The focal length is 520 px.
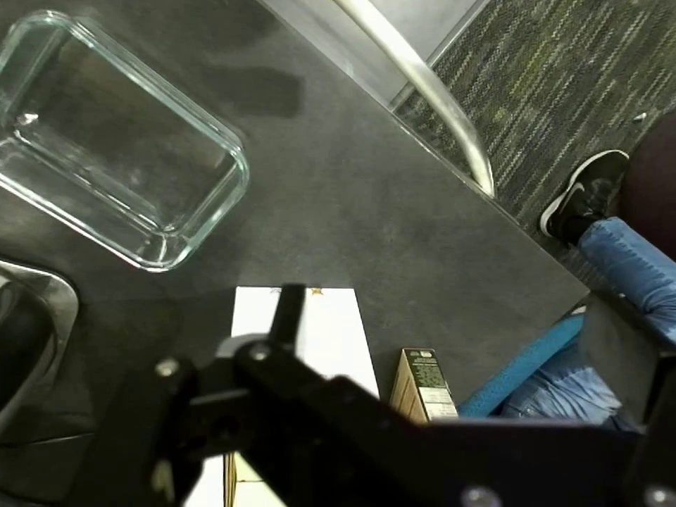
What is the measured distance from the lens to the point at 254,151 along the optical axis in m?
0.435

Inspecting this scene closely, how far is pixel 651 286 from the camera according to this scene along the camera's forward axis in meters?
1.132

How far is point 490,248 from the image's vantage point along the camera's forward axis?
0.500 meters

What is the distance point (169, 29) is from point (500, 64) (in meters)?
1.114

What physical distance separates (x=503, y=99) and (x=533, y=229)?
420mm

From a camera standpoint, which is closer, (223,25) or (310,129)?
(223,25)

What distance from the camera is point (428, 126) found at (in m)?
1.358

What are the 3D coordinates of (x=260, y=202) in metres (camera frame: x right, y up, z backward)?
(-0.068, 0.045, -0.456)

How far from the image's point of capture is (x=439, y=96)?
516 millimetres

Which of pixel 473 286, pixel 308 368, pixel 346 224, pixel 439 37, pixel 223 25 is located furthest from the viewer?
pixel 439 37

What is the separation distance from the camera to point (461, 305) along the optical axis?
524 millimetres

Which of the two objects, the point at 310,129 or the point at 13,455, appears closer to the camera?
the point at 310,129

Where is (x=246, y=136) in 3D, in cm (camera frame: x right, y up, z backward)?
(-7.6, 9.6, -42.9)

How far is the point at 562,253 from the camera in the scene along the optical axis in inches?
63.35

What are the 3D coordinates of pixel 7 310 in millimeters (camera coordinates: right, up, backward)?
(-218, -37, -348)

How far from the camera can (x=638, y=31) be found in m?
1.306

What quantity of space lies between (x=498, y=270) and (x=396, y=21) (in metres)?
0.921

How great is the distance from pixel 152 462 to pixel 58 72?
393 mm

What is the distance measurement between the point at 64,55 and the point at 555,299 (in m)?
0.490

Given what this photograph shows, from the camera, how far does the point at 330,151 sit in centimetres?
44.2

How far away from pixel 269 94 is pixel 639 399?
355 millimetres

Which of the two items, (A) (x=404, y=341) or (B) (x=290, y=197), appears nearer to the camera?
(B) (x=290, y=197)

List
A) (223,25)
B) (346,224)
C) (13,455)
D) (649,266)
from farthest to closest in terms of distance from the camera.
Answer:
(649,266), (13,455), (346,224), (223,25)
